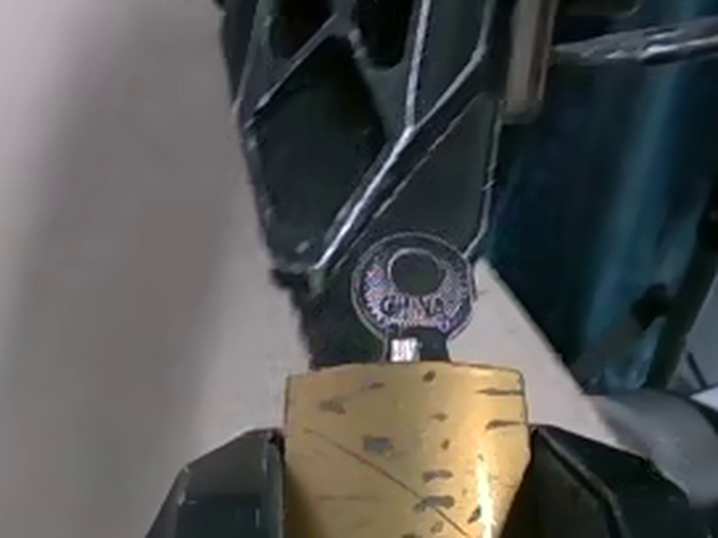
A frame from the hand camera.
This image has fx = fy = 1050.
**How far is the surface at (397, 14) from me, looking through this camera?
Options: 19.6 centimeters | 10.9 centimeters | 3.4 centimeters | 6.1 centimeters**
10.9 centimeters

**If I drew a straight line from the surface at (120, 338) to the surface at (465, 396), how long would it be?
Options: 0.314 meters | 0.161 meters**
0.161 meters

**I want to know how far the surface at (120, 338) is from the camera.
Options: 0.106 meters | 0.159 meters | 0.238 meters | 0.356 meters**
0.238 meters

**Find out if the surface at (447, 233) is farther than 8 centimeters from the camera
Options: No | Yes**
Yes

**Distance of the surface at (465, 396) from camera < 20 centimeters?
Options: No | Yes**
Yes

